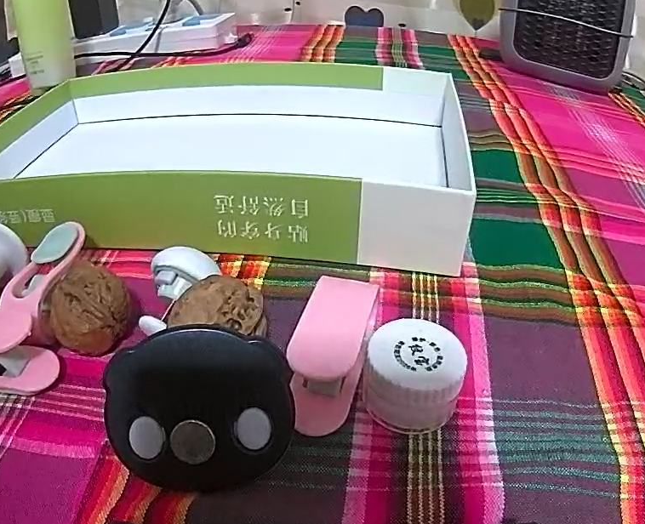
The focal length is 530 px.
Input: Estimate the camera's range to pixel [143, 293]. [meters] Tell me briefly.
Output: Pixel [143, 293] has a depth from the camera of 0.180 meters.
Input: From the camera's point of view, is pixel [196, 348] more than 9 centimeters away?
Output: yes
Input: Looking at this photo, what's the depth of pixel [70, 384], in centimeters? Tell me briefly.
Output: The distance between the lens and pixel [70, 384] is 14.7 centimeters.
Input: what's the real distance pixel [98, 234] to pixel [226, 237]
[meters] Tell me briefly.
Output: A string stretched from pixel [98, 234] to pixel [226, 237] would measure 0.055 meters.
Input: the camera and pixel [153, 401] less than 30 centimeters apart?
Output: yes
